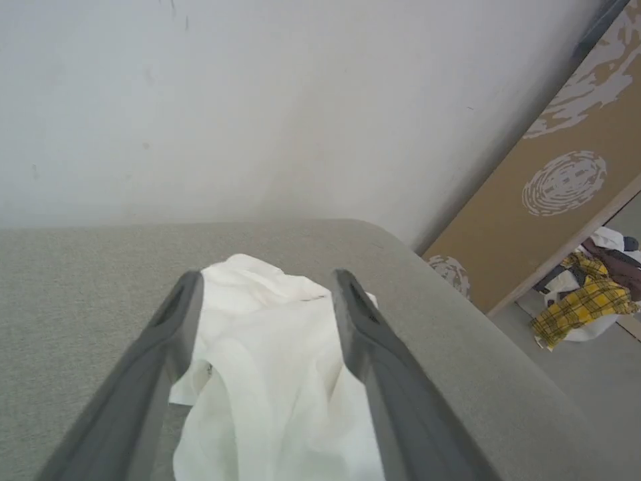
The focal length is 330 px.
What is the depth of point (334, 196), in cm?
69.4
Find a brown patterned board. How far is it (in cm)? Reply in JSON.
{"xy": [574, 174], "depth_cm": 73.0}
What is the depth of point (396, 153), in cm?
69.5
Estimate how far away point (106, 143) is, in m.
0.404
